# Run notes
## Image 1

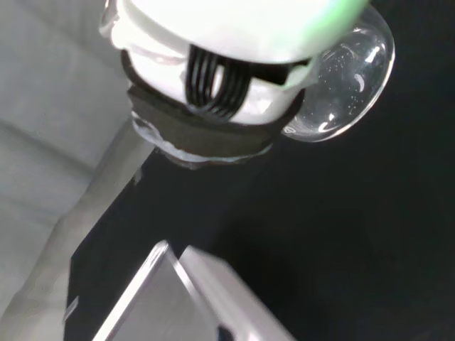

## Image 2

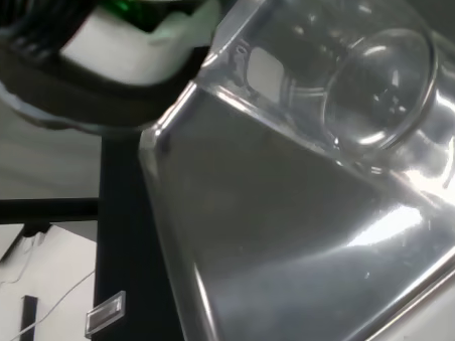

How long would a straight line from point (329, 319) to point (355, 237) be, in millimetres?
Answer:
Just about 26mm.
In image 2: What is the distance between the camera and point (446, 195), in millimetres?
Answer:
The camera is 163mm from point (446, 195).
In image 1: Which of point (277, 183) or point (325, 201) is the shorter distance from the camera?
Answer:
It looks like point (325, 201) is nearer.
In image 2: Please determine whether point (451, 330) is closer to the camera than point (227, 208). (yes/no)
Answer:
yes
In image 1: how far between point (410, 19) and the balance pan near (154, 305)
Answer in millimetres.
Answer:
359mm
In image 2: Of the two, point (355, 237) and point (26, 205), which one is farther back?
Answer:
It would be point (26, 205).
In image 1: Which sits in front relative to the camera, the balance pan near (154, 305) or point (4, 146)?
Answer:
Pretty sure it's the balance pan near (154, 305).
